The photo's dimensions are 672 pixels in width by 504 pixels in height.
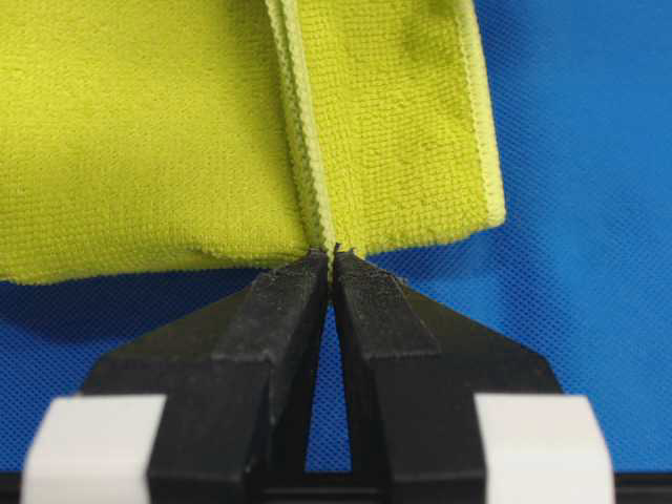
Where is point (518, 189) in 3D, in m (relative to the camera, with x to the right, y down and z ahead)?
(0.048, -0.014, 0.166)

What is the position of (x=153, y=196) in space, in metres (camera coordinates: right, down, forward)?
(-0.036, -0.011, 0.141)

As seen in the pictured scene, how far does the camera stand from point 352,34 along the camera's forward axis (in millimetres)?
151

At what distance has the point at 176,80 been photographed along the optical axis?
0.503ft

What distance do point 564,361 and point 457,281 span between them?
32 millimetres

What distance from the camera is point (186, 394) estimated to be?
0.076 metres

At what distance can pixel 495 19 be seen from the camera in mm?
171

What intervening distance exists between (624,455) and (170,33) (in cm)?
14.5

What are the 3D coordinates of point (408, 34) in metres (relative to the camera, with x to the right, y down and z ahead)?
(0.019, -0.048, 0.150)

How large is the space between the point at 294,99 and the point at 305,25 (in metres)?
0.017

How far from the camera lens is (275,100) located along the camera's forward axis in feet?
0.501

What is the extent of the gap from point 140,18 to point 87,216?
5.0 centimetres

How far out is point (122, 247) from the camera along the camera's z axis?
0.462ft

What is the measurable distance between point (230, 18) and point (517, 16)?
0.073 meters

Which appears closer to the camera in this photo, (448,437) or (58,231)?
(448,437)

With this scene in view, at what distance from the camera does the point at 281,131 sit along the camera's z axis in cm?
15.2

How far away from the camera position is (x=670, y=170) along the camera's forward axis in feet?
0.542

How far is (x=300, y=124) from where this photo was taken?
145 millimetres

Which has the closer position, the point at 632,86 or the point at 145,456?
the point at 145,456

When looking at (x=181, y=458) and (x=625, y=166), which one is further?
(x=625, y=166)
